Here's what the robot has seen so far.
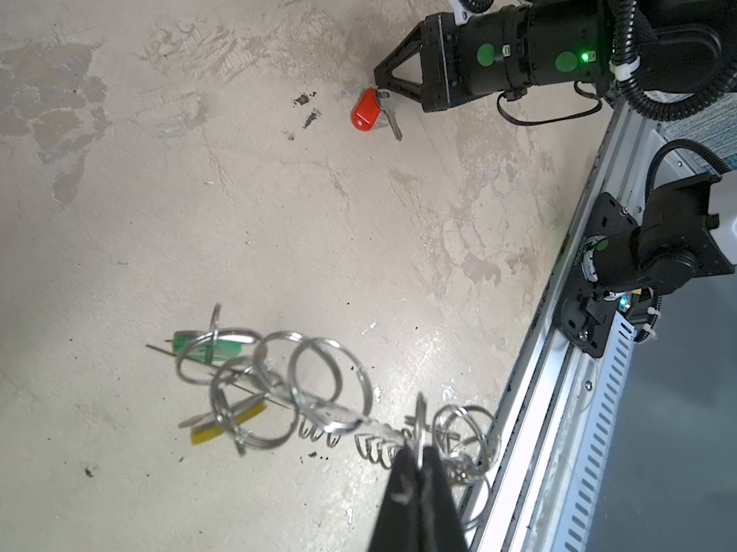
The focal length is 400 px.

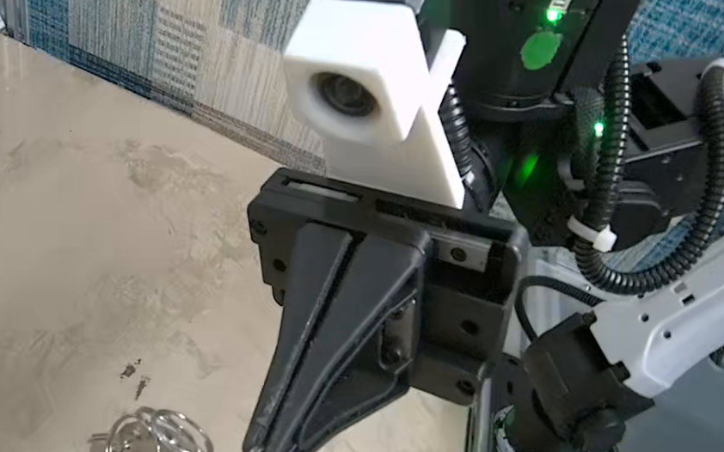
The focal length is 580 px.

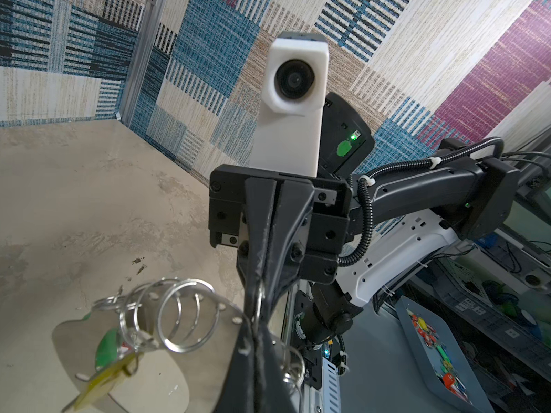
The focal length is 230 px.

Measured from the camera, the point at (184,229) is 538 mm away.
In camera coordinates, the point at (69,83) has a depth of 533 mm.
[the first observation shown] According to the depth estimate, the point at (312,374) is 324 mm from the camera.
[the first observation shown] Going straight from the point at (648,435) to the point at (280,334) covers 424 mm.
